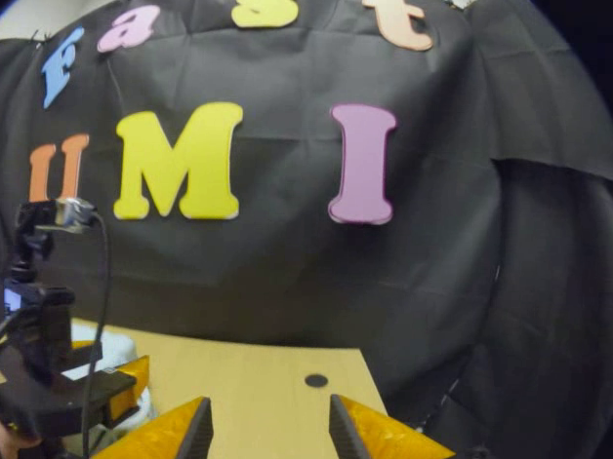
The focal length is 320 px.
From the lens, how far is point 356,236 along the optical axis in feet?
2.646

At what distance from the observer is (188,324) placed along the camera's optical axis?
80.0 centimetres

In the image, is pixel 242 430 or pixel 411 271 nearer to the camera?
pixel 242 430

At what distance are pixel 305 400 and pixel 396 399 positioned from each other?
0.459m

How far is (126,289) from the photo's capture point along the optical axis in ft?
2.583

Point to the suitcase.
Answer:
[113, 347]

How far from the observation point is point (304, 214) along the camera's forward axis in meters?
0.787

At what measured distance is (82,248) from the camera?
764 millimetres

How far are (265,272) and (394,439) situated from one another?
0.718 meters

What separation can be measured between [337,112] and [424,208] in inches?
14.01

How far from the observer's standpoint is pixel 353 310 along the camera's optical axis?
0.821 metres

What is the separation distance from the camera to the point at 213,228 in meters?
0.785

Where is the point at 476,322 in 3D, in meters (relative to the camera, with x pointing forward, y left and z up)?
(0.876, -0.551, -0.293)

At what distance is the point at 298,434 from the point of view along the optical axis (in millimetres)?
472

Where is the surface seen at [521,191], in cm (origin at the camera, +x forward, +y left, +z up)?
(82.8, -66.3, 17.7)

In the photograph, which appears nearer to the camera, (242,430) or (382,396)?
(242,430)

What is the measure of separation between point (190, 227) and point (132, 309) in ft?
1.077

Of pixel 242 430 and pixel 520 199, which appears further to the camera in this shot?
pixel 520 199
